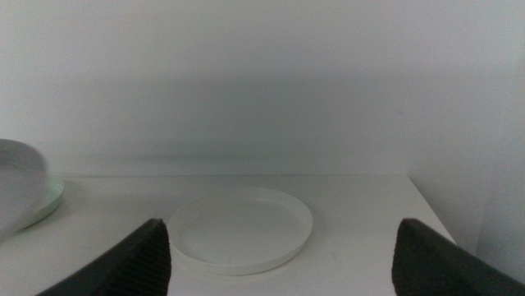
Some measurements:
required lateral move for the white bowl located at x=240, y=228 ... left
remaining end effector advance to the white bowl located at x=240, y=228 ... 0.331 metres
